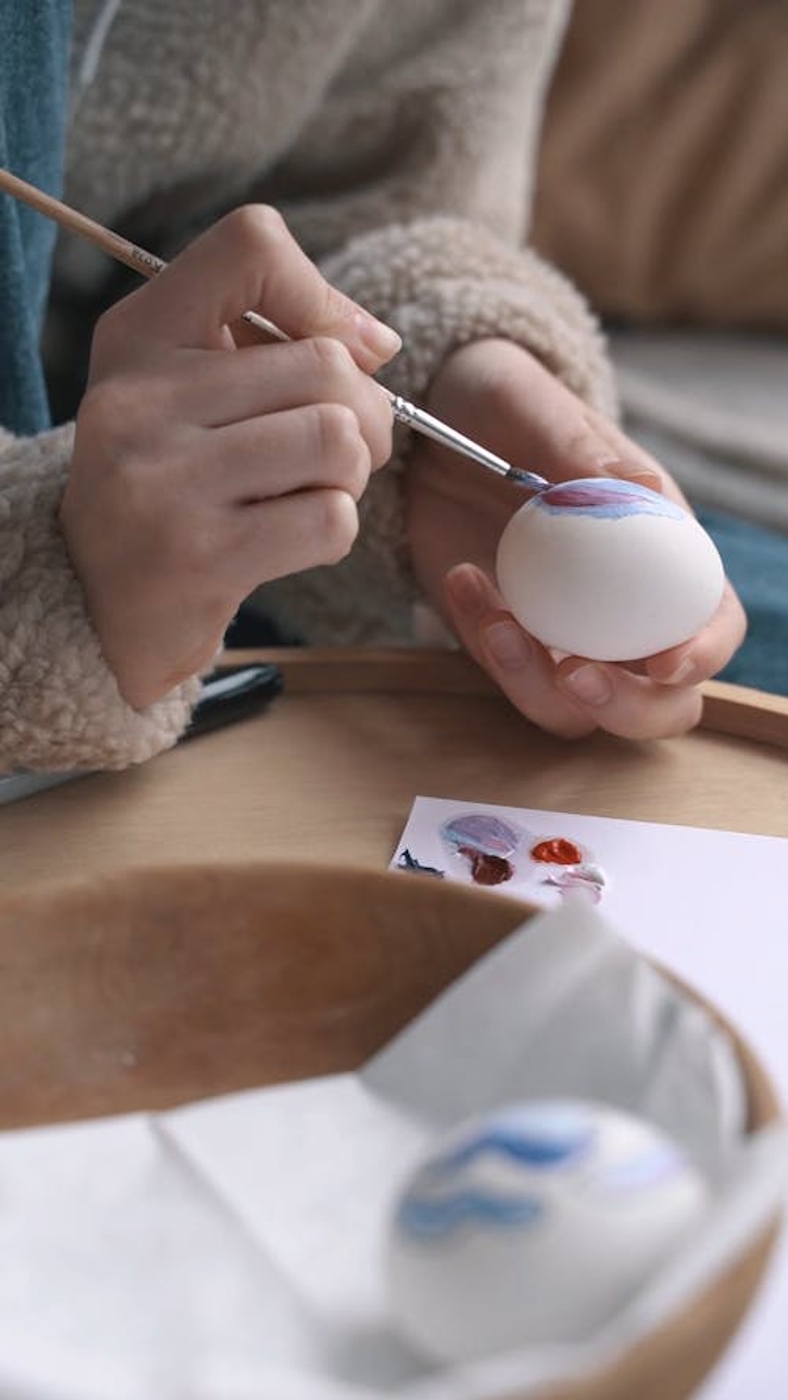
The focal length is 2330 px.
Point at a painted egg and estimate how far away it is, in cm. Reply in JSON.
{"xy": [535, 1225], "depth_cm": 38.9}
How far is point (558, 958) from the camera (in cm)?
44.7
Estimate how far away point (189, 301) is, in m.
0.558
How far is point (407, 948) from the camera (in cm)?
47.2
